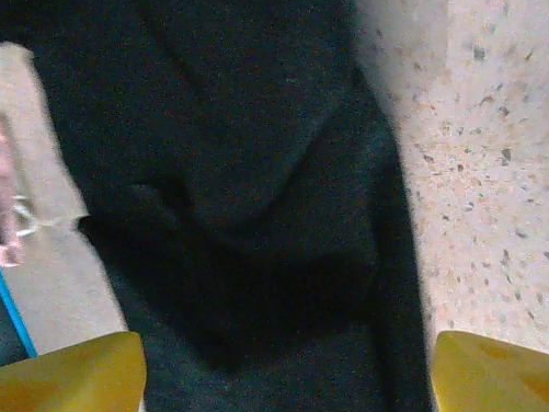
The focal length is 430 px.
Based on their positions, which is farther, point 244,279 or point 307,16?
point 244,279

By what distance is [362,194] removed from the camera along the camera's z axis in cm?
16.3

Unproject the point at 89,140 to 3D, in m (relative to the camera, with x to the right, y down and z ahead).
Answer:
(-0.115, -0.041, 0.267)

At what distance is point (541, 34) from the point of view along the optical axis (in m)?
0.11

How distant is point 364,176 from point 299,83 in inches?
1.67

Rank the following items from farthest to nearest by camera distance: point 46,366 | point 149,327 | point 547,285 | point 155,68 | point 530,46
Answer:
point 149,327
point 155,68
point 547,285
point 530,46
point 46,366

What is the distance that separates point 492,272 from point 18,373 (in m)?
0.14

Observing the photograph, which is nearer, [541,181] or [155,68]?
[541,181]

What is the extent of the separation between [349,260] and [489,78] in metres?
0.09

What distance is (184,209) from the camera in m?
0.23

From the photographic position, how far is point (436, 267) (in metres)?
0.16

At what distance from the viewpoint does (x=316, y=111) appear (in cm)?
15.9

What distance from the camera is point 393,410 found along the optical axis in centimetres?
19.6

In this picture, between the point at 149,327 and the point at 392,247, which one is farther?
the point at 149,327

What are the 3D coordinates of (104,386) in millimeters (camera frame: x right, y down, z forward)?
(-30, 32, 76)

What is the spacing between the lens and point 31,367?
0.246 ft

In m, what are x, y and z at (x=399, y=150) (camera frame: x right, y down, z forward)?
(0.045, -0.020, 0.154)

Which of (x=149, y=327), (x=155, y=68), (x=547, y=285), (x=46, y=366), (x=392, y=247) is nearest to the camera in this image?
(x=46, y=366)

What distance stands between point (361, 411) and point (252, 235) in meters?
0.10

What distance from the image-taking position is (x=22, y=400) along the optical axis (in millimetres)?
71

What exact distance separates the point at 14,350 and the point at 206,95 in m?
0.72

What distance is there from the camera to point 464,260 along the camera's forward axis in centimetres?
15.3

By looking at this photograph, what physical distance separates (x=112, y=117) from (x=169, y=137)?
0.163ft
